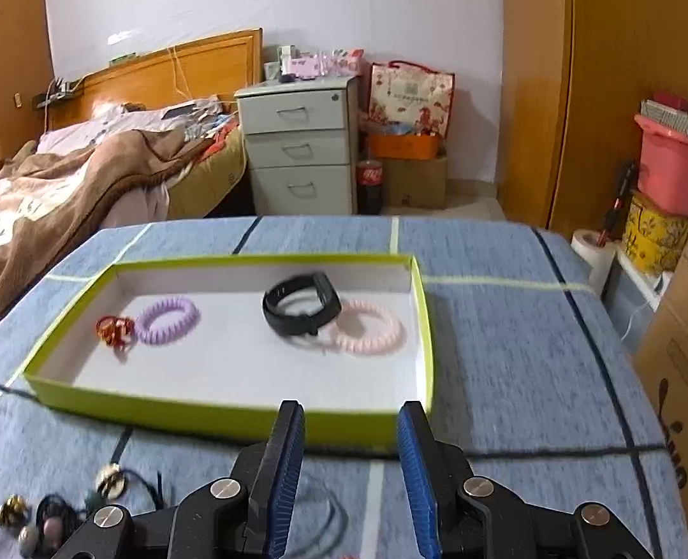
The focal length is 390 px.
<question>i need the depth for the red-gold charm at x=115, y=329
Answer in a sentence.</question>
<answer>The red-gold charm at x=115, y=329 lies at roughly 10.6 inches from the camera.</answer>
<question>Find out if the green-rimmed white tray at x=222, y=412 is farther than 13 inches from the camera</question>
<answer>No.</answer>
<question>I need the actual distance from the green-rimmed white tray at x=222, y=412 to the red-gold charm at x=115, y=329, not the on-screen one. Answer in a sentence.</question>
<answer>The real-world distance between the green-rimmed white tray at x=222, y=412 and the red-gold charm at x=115, y=329 is approximately 5.8 inches.</answer>
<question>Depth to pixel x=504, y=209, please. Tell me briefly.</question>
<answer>Along the camera's viewing axis, pixel x=504, y=209 is 60.9 inches out.</answer>
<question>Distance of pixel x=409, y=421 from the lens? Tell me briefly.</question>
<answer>The camera is separated from pixel x=409, y=421 by 4.0 inches.</answer>
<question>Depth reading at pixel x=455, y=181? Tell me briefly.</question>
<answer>From the lens, pixel x=455, y=181 is about 68.8 inches away.</answer>
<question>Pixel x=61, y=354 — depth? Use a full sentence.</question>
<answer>The distance from the camera to pixel x=61, y=354 comes out to 9.7 inches.</answer>
